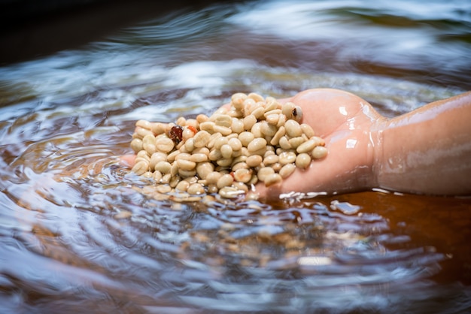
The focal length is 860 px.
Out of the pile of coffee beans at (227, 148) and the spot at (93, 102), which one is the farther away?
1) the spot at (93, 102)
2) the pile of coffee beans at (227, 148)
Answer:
1
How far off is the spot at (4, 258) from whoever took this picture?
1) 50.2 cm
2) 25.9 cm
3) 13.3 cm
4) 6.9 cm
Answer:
1
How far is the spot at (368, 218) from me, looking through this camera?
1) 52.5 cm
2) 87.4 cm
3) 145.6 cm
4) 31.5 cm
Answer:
1
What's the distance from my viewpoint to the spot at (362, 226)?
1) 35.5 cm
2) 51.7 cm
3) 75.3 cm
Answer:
2
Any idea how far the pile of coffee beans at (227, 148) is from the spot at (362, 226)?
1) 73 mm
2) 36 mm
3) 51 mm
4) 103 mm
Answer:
4
